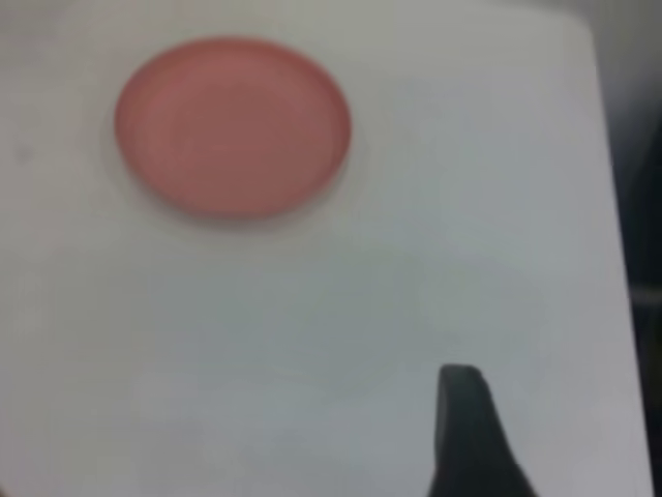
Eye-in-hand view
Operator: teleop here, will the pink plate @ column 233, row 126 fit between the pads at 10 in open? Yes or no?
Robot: yes
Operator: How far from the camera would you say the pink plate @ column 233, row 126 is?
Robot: I'd estimate 22.3 in.
